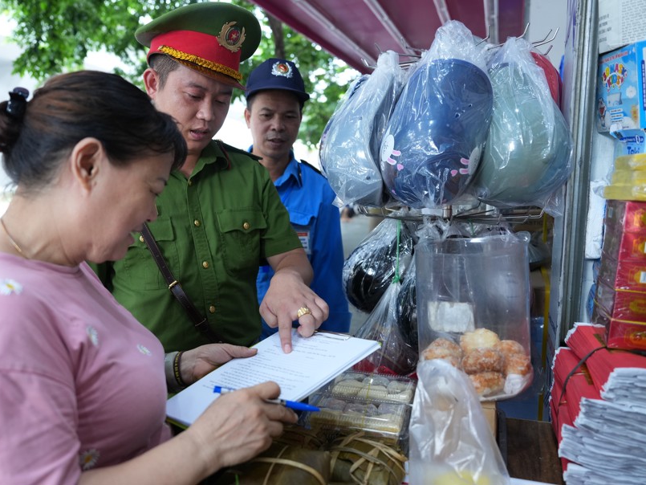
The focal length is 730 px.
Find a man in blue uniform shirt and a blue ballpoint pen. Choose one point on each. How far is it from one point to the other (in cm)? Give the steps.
Man in blue uniform shirt: at (298, 184), depth ≈ 209.0 cm
Blue ballpoint pen: at (282, 401), depth ≈ 90.0 cm
Difference across the image ≈ 36.9 cm
Depth difference = 209.0 - 90.0 = 119.0 cm
Total distance = √(difference across the image² + depth difference²) = √(36.9² + 119.0²) = 124.6 cm
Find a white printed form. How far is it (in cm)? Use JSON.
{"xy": [276, 368], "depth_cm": 102.7}
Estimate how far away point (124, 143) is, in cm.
84.7
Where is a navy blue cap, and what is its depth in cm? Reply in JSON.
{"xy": [276, 79], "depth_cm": 198.1}
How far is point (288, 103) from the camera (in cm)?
204.1
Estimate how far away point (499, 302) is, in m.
1.160
